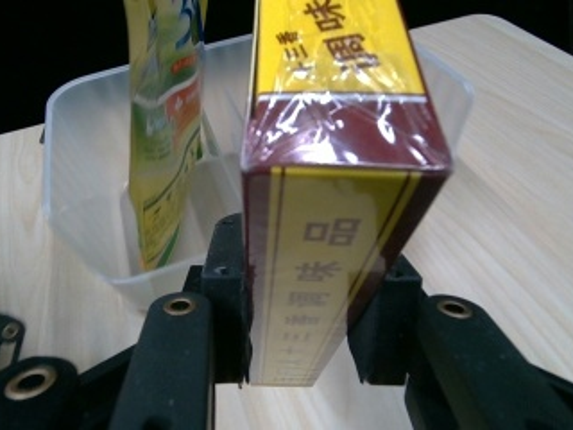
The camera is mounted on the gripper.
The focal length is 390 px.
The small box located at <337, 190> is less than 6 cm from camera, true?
yes
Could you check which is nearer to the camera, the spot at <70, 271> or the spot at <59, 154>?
spot at <59, 154>
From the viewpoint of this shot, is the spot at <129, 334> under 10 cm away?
no
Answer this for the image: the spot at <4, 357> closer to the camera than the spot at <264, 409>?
yes
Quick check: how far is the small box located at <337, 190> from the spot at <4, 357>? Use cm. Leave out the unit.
16.5
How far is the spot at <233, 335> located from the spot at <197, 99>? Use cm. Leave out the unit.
16.3
